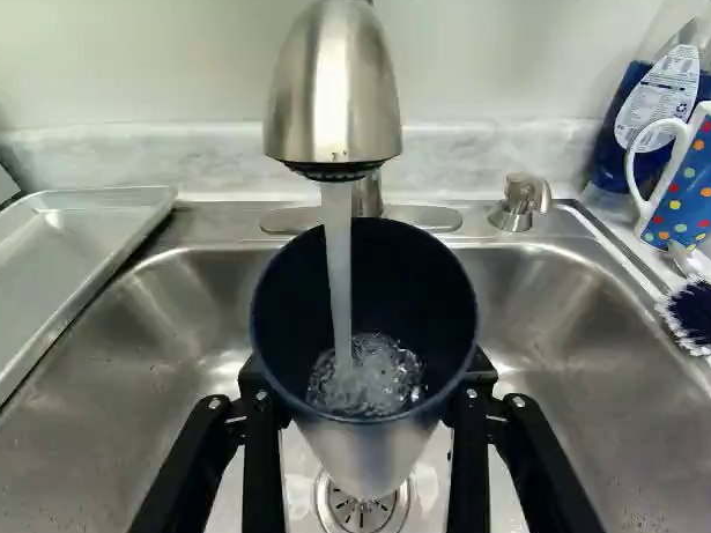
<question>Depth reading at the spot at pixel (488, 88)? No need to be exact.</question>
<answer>Approximately 33 cm.</answer>
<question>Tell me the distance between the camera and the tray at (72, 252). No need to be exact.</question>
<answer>Close to 30 cm.</answer>
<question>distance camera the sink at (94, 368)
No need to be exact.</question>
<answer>Somewhere near 25 cm.</answer>
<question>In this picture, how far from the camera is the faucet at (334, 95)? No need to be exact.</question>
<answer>It's 9 cm away.</answer>
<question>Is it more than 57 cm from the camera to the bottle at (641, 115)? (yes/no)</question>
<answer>No.</answer>
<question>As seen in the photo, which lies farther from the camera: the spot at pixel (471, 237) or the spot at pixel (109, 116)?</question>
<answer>Looks like the spot at pixel (109, 116).</answer>
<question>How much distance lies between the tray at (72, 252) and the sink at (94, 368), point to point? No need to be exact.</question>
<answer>Just about 14 cm.</answer>
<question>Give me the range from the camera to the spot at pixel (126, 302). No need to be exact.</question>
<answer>Approximately 28 cm.</answer>
